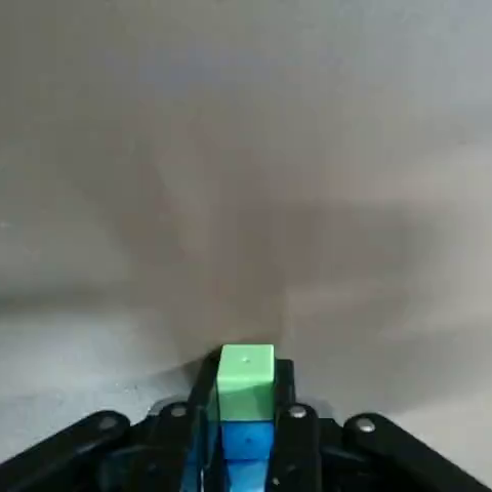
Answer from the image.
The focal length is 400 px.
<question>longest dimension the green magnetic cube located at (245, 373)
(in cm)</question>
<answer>2.7cm</answer>
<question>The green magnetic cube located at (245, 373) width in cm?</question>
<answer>1.8cm</answer>
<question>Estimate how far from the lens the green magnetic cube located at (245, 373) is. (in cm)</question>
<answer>13.5cm</answer>
